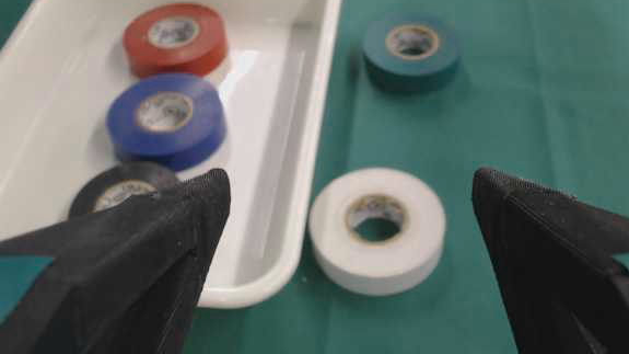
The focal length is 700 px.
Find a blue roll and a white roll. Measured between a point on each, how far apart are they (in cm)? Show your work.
Blue roll: at (166, 122), depth ≈ 46.1 cm
White roll: at (389, 265), depth ≈ 36.9 cm
Offset in the image plane ≈ 16.3 cm
Depth offset = 46.1 − 36.9 = 9.2 cm
Distance = √(offset in the image plane² + depth offset²) = √(16.3² + 9.2²) = 18.7 cm
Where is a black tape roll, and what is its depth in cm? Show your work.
Location: (111, 187)
Edge pixels: (73, 200), (166, 168)
Size in pixels = √((166 − 73)² + (200 − 168)²) = 98 px
Actual size ≈ 5.5 cm
Depth = focal length × actual size ÷ size in pixels = 700 × 5.5 ÷ 98 = 39.3 cm
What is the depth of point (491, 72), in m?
0.498
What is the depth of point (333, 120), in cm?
47.2
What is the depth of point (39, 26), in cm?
49.9
